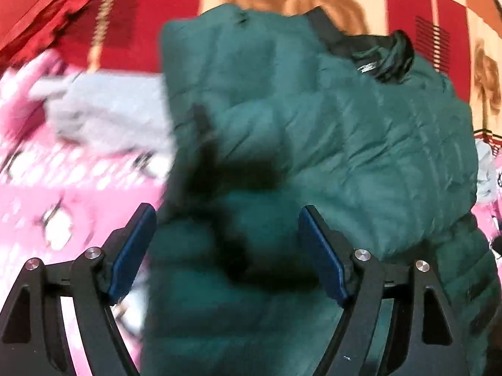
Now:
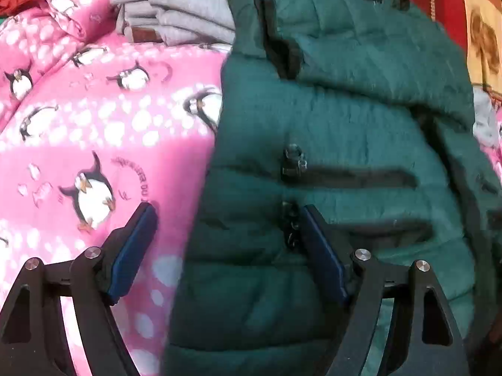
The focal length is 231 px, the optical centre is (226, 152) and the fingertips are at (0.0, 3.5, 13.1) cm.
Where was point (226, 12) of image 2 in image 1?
[160, 116]
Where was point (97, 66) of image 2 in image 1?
[25, 189]
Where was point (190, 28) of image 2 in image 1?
[116, 141]
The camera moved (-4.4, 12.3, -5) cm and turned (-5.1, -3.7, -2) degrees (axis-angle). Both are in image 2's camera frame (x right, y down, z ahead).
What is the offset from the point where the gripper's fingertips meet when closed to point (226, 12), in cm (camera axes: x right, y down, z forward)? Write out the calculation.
Same point in image 1: (160, 116)
Lens distortion: too large to triangulate
Depth by eye ≈ 25.2 cm
Right of the camera ≈ 0.0 cm
Down from the camera ≈ -17.6 cm
Offset = (right, down, depth) - fingertips = (0.0, -17.6, 25.2) - (0.0, 3.5, 13.1) = (0.0, -21.1, 12.1) cm
Would the fingertips close on that exact spot? no
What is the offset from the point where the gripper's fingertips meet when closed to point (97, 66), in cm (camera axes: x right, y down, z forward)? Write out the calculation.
Same point in image 1: (25, 189)
Lens distortion: too large to triangulate
Depth by eye ≈ 23.9 cm
Right of the camera ≈ -16.0 cm
Down from the camera ≈ -10.8 cm
Offset = (right, down, depth) - fingertips = (-16.0, -10.8, 23.9) - (0.0, 3.5, 13.1) = (-16.0, -14.3, 10.8) cm
Would the fingertips close on that exact spot? no
